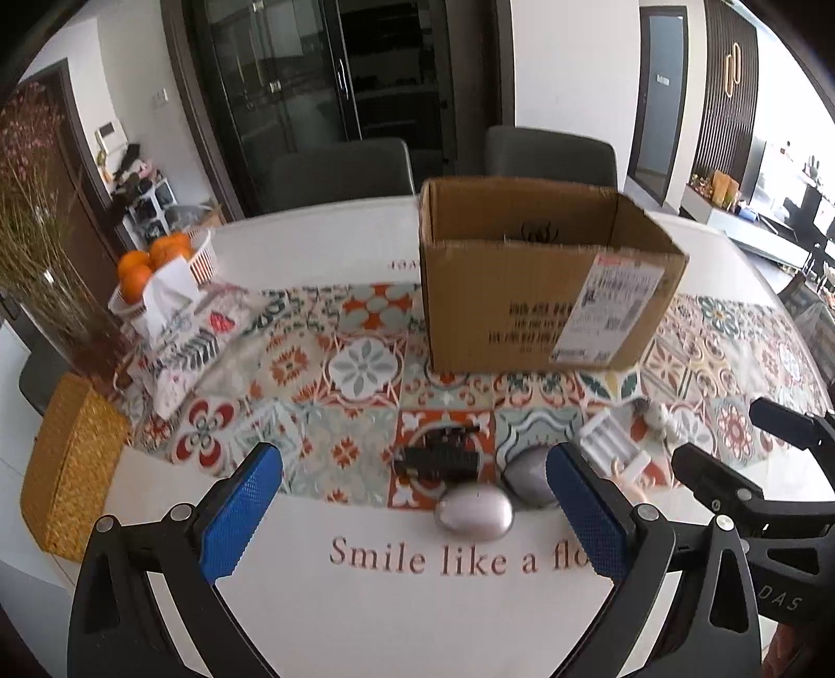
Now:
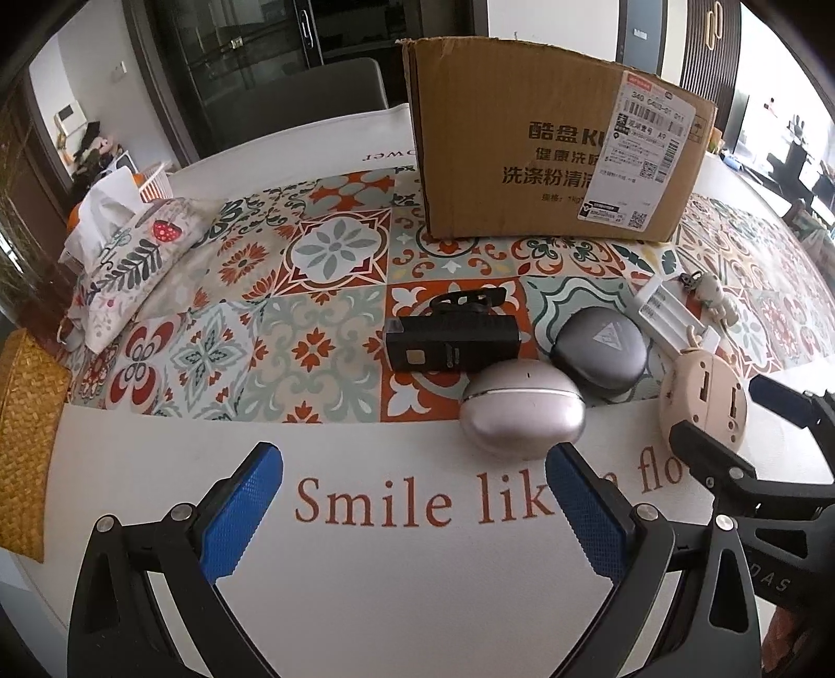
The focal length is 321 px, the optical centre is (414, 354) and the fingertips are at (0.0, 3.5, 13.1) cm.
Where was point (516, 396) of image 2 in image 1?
[467, 507]
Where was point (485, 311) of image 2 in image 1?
[460, 446]
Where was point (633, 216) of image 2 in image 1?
[598, 355]
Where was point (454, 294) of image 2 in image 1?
[442, 430]
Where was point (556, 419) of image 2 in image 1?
[492, 523]
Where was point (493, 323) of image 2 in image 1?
[462, 457]
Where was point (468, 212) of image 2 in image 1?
[461, 359]
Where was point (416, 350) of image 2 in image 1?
[412, 468]
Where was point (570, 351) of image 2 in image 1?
[512, 478]
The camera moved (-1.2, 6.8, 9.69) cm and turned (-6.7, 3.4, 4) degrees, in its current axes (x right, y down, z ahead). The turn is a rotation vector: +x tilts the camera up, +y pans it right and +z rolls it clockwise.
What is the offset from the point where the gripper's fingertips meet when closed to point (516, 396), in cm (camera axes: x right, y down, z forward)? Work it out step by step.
Match in image 1: (467, 507)
Lens distortion: too large to triangulate
Estimated depth: about 14.1 cm
Right of the camera: about 4.7 cm
Down from the camera: about 1.9 cm
Offset = (right, down, depth) - fingertips = (4.7, 1.9, 14.1) - (0.0, 3.5, 13.1) = (4.7, -1.6, 1.0) cm
If I closed now, would that point be between the fingertips? maybe
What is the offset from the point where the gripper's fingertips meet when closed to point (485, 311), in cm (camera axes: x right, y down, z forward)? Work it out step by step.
Match in image 1: (460, 446)
Lens distortion: small
Corrected for the turn = (460, 446) rotated by (6.7, -3.4, -4) degrees = (445, 403)
Shift in y = 403 - 311 = 92 px
Pixels from centre = 403 - 354 = 49 px
Depth = (focal length * move down - pixels from centre * move ahead) / shift = (321 * 6.8 - 49 * 9.69) / 92 = (2182.8 - 474.81) / 92 = 1707.99 / 92 = 18.6 cm
Right of the camera: about 4.2 cm
Down from the camera: about -2.6 cm
Offset = (right, down, depth) - fingertips = (4.2, -2.6, 18.6) - (0.0, 3.5, 13.1) = (4.2, -6.1, 5.5) cm
If I closed now, would that point be between the fingertips? no
